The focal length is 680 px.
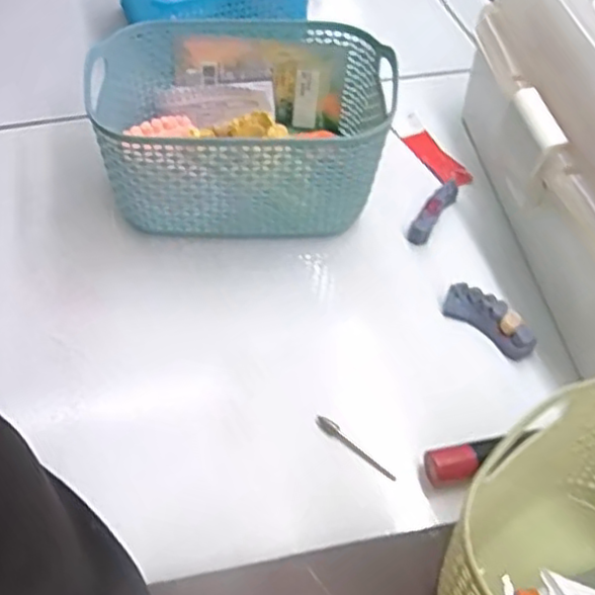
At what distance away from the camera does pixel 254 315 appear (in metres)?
0.374

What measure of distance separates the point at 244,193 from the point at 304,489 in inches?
6.20

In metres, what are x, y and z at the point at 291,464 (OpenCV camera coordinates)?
(-0.003, 0.077, 0.320)

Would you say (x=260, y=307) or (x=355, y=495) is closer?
(x=355, y=495)

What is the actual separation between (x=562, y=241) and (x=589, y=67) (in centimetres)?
9.2

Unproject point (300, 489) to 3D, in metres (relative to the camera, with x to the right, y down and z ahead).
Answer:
(0.001, 0.085, 0.312)

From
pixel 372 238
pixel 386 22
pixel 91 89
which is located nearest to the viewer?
pixel 91 89

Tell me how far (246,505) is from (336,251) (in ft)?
0.534

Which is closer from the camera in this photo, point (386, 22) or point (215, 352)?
point (215, 352)

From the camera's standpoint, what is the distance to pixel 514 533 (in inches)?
11.79

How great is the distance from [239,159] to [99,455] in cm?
16.1

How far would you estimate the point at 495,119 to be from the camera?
15.94 inches

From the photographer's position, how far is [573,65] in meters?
0.356

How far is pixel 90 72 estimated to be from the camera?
0.369 meters

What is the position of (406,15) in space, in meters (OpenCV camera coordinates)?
(0.120, -0.313, 0.746)

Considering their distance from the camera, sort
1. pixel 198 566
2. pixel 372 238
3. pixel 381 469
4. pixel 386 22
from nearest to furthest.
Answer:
1. pixel 198 566
2. pixel 381 469
3. pixel 372 238
4. pixel 386 22

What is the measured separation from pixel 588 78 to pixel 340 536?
25.2 centimetres

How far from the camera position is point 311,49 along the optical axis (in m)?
0.422

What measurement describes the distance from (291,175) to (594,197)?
5.80 inches

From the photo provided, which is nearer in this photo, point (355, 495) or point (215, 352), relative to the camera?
point (355, 495)

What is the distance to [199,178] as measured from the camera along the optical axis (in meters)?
0.359

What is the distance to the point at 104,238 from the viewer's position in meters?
0.407

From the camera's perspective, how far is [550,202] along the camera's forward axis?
1.233ft
